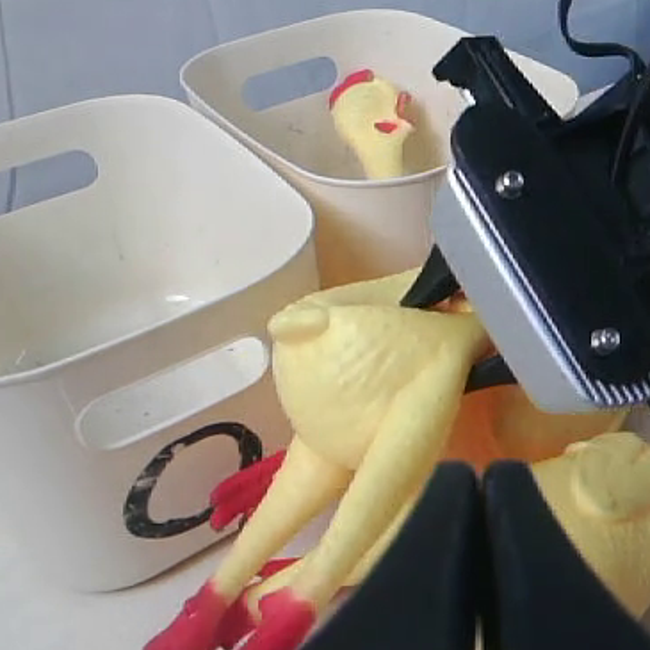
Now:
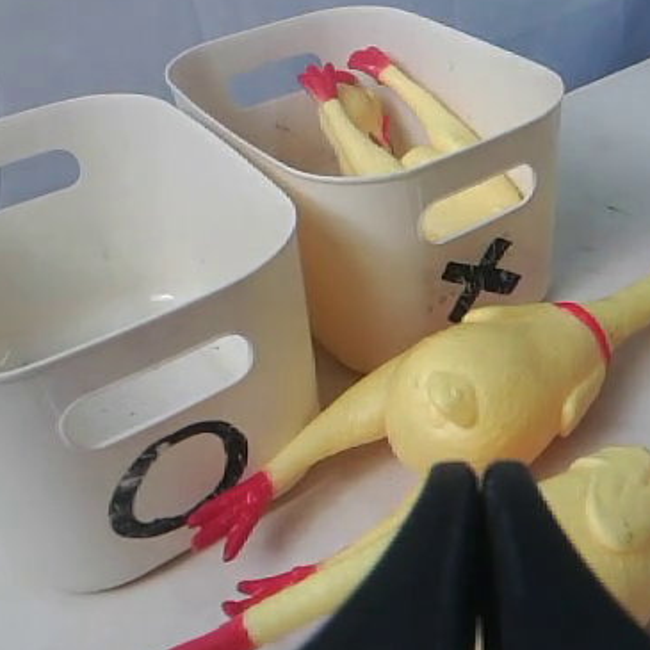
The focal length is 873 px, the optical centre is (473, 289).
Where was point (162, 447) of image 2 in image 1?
[178, 448]
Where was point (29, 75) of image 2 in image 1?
[45, 76]
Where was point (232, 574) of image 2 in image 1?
hidden
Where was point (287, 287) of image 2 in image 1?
[304, 289]
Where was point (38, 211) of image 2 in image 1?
[54, 211]
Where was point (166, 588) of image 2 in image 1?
[179, 589]
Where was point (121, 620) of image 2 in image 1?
[135, 621]
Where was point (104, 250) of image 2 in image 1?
[119, 250]
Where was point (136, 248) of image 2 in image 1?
[151, 249]
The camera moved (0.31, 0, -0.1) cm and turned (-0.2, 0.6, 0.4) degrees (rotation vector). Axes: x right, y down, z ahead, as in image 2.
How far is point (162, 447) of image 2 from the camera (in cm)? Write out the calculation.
In image 1: (178, 448)
Lens distortion: small
Without the rotation = (178, 448) rotated by (0.2, -0.6, -0.4) degrees = (169, 448)
Parallax in x = 169 - 162 = 7 px, too small to triangulate
Depth by eye ≈ 37.4 cm
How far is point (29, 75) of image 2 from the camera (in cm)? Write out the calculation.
In image 1: (45, 76)
Lens distortion: small
Without the rotation = (45, 76) rotated by (0.2, -0.6, -0.4) degrees = (32, 75)
Parallax in x = 32 - 29 = 3 px, too small to triangulate
Depth by eye ≈ 67.2 cm
